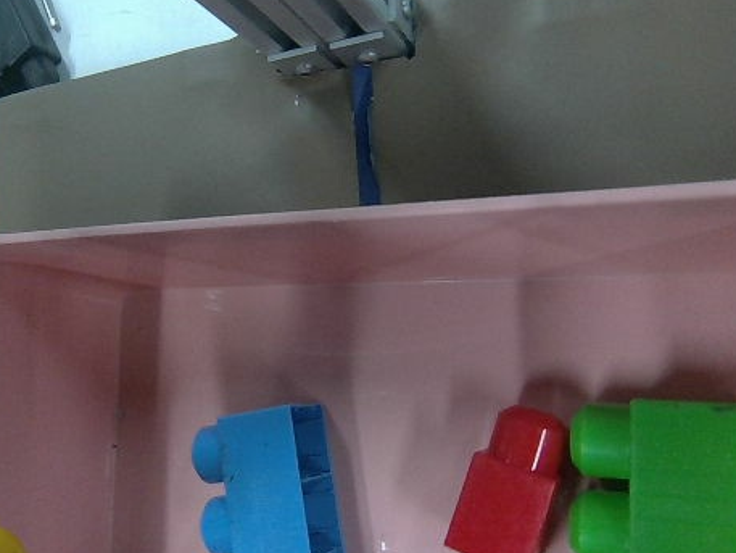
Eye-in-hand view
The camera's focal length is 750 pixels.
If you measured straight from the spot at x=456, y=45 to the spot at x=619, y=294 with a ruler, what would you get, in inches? 5.1
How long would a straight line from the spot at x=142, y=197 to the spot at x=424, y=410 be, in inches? 7.4
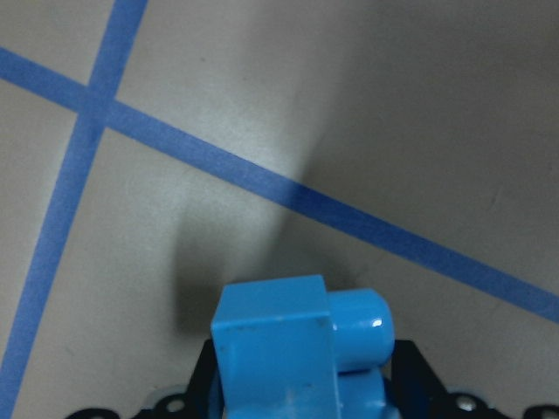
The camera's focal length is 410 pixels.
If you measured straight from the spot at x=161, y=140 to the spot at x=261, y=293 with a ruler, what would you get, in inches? 2.5
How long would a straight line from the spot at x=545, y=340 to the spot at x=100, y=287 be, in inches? 7.0
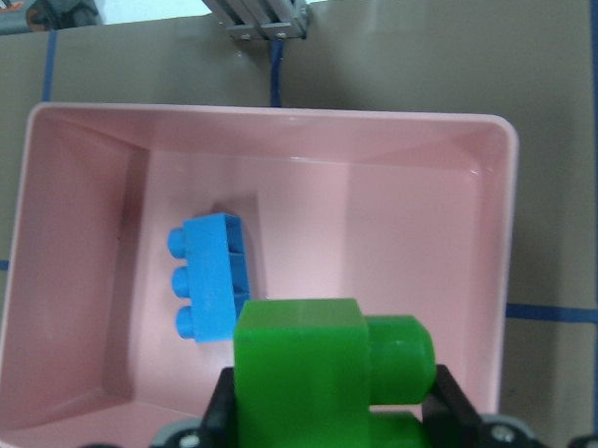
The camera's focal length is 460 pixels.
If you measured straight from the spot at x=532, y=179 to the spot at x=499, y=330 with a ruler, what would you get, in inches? 5.6
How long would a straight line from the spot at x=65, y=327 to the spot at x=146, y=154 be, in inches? 6.3
